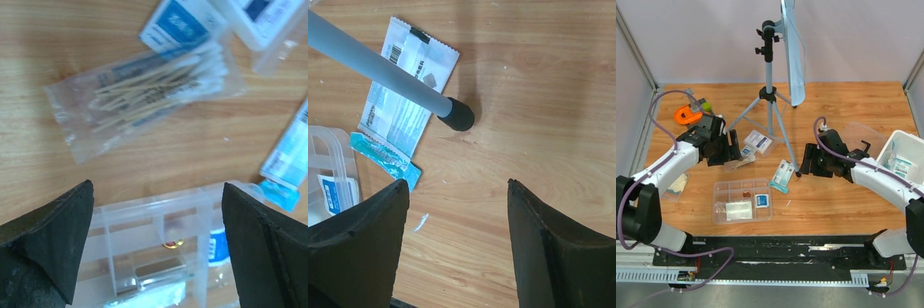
Does the teal-edged packet near column 401, row 110 appear on the right-hand side relative to the gripper?
a: Yes b: No
=> b
Along the gripper's pointing direction, would the teal-edged packet near column 401, row 110 lie beyond a 4.7 cm advance?
a: No b: Yes
=> b
